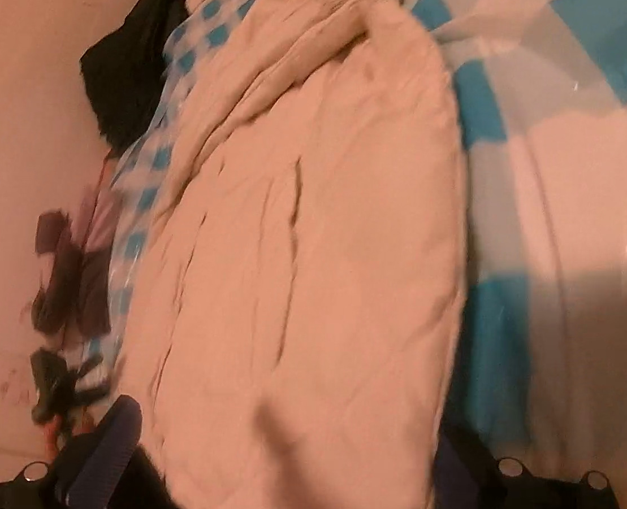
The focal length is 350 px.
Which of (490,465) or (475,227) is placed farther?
(475,227)

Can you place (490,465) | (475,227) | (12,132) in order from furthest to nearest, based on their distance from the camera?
(12,132)
(475,227)
(490,465)

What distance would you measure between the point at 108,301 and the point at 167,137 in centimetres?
39.7

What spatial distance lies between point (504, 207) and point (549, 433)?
7.1 cm

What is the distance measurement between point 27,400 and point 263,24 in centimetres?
107.7

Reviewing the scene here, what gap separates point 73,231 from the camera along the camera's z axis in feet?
1.971

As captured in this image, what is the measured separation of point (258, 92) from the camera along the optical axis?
311mm

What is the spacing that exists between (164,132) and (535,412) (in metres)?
0.859

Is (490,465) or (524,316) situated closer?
(490,465)

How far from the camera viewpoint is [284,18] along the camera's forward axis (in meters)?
0.303

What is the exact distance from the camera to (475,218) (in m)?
0.112

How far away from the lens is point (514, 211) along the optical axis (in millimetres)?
100

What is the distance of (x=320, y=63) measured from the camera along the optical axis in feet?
0.872

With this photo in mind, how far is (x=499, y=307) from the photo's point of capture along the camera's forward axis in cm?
9.7

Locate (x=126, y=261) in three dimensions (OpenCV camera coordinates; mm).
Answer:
(-380, 6, 644)

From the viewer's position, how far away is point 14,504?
4.0 cm

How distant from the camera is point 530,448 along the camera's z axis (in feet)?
0.239

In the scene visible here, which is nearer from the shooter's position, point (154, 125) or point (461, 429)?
point (461, 429)

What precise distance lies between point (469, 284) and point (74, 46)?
1449 millimetres

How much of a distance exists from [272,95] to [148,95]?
2.409 ft

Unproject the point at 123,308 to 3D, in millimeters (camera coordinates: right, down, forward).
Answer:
(-378, 100, 619)

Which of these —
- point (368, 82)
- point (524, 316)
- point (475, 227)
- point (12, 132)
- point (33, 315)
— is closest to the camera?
point (524, 316)

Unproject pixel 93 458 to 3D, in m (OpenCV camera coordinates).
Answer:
(-0.056, 0.052, 0.066)
